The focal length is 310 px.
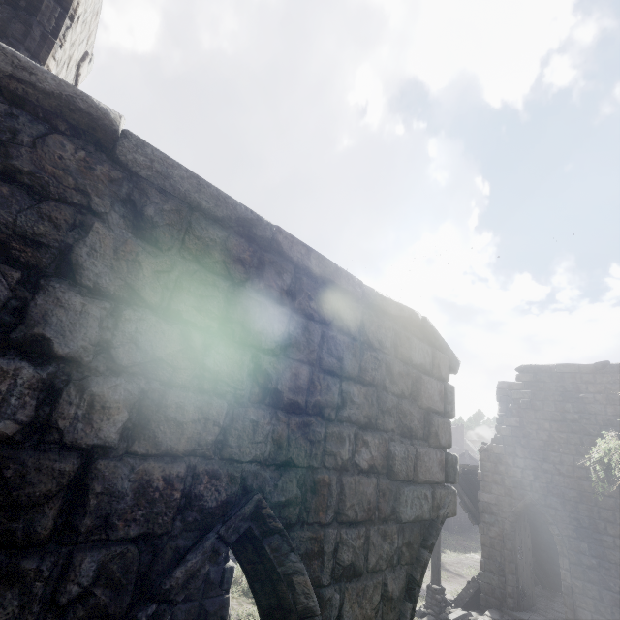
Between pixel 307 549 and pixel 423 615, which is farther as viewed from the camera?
pixel 423 615

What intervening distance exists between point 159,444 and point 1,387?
81cm

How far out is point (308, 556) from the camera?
2436mm

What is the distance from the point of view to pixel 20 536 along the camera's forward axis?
143 centimetres

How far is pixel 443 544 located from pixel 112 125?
115 feet

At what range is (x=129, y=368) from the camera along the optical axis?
1.83m

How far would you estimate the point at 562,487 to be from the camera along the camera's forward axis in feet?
40.4

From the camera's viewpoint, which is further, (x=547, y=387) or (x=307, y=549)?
(x=547, y=387)

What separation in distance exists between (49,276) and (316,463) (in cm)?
229

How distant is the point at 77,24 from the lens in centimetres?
468

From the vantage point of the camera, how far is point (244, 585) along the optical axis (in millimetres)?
11078

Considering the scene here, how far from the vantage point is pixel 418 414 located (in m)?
3.82

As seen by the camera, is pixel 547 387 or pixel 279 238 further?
pixel 547 387

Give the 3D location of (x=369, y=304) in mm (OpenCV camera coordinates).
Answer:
(662, -59, 3445)

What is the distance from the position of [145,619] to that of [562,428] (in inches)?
648

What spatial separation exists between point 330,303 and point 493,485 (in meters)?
15.5

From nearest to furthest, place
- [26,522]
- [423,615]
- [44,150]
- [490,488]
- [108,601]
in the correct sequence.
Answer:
[26,522], [108,601], [44,150], [423,615], [490,488]

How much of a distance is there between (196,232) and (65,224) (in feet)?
2.47

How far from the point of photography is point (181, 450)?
1.94 meters

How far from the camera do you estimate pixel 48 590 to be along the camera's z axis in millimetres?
1460

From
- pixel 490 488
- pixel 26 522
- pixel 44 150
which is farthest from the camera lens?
pixel 490 488

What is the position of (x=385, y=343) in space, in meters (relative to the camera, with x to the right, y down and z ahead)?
(0.87, 0.39, 3.59)

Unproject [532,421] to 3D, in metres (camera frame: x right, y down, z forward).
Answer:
(9.84, 4.95, 13.73)
